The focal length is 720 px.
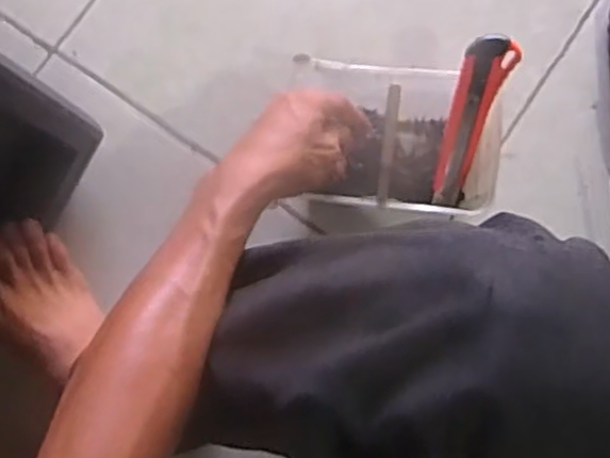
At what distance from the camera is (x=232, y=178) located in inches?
17.87

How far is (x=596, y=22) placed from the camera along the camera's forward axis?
638 millimetres

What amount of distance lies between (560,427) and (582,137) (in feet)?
1.470

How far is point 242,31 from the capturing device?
0.669m

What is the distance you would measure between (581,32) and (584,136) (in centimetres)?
9.7

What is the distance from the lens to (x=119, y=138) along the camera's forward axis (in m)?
0.660

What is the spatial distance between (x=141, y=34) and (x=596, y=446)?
0.563m

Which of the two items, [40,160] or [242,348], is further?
[40,160]

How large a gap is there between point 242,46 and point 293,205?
0.157 m

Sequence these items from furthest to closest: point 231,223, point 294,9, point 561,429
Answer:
point 294,9 > point 231,223 > point 561,429

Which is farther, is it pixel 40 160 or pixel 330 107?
pixel 40 160

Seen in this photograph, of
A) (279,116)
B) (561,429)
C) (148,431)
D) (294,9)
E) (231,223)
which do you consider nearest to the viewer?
(561,429)

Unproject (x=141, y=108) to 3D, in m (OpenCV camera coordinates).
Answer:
(-0.150, -0.111, 0.665)

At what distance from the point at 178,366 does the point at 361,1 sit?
41.2cm

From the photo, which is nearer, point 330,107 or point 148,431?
point 148,431

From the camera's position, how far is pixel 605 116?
628 millimetres

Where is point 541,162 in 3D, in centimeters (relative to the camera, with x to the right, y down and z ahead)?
(21.1, -5.9, 63.2)

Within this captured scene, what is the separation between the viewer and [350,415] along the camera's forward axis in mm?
285

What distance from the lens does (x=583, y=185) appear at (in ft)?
2.045

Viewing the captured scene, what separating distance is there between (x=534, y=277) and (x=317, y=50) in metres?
0.446

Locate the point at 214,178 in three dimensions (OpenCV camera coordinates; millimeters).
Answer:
(-58, -32, 461)

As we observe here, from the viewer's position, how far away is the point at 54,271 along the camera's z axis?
60.8cm

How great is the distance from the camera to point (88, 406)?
355mm
